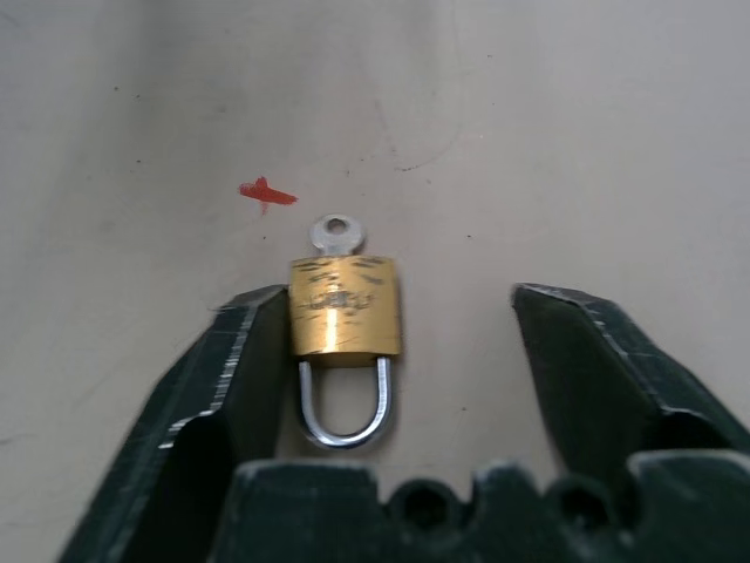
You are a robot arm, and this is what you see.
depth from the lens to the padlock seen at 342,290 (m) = 0.101
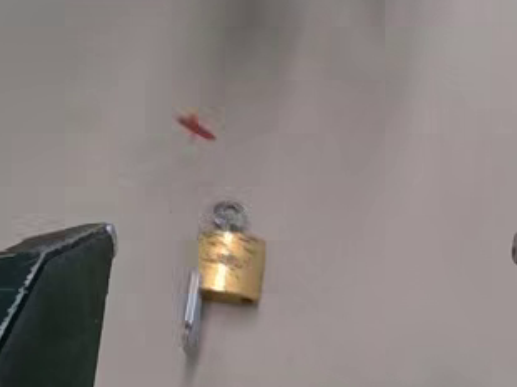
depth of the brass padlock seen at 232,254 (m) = 0.224
